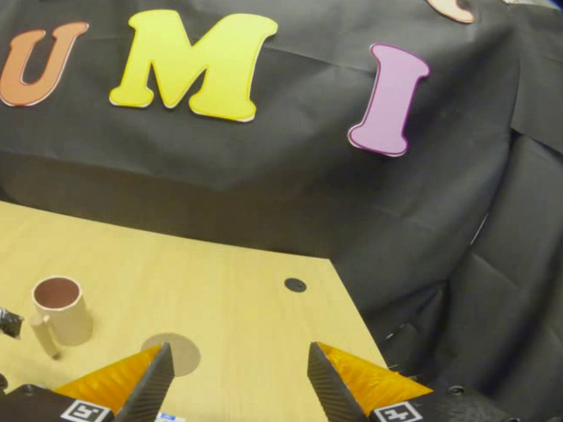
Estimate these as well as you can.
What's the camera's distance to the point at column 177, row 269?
Somewhere near 21.3 inches.
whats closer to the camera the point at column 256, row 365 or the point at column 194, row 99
The point at column 256, row 365 is closest.
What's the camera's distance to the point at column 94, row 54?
Roughly 18.5 inches.
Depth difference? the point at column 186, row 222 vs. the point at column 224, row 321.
Estimated 8.8 inches.
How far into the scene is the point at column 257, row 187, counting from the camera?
Roughly 25.5 inches.
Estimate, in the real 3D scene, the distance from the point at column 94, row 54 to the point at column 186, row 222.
Roughly 22.6 inches.
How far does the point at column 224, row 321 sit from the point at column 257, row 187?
Close to 13.8 inches.
